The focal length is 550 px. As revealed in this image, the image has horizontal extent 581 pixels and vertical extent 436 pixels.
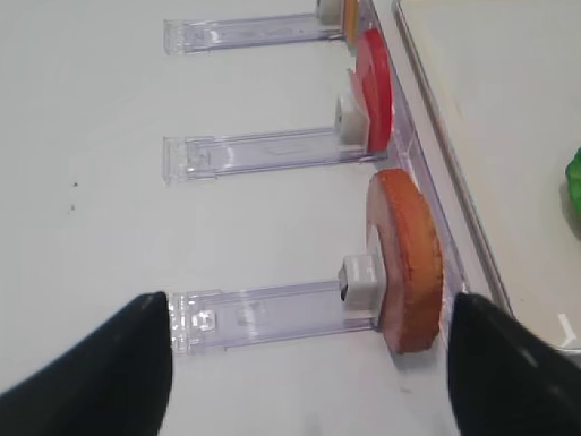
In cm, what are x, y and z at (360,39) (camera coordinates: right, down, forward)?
(4.8, -12.2, 37.2)

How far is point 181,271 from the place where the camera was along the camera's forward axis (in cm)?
35.6

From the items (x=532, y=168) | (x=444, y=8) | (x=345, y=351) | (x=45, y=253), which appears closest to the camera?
(x=345, y=351)

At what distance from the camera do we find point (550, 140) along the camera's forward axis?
0.407 m

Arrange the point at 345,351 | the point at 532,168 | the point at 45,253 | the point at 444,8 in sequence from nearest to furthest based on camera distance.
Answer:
the point at 345,351 → the point at 45,253 → the point at 532,168 → the point at 444,8

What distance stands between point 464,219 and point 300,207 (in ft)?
0.363

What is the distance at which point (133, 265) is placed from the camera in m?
0.359

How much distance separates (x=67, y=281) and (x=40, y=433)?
304 mm

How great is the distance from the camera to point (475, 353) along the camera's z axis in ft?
0.344

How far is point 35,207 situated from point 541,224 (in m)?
0.341

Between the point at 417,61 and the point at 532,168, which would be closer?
the point at 532,168

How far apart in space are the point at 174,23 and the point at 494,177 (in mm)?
303

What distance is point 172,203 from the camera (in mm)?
384

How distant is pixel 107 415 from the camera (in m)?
0.090

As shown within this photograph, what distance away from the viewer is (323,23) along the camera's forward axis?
47.2 cm

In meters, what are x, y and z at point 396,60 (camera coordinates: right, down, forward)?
(0.090, -0.133, 0.459)

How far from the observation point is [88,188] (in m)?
0.392

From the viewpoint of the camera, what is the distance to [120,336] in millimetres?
97

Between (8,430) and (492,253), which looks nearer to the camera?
(8,430)

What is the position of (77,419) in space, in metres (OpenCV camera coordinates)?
(-0.029, 0.027, 0.079)

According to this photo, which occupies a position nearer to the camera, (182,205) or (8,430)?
(8,430)

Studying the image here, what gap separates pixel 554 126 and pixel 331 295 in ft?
0.727

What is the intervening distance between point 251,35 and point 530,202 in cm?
26.8
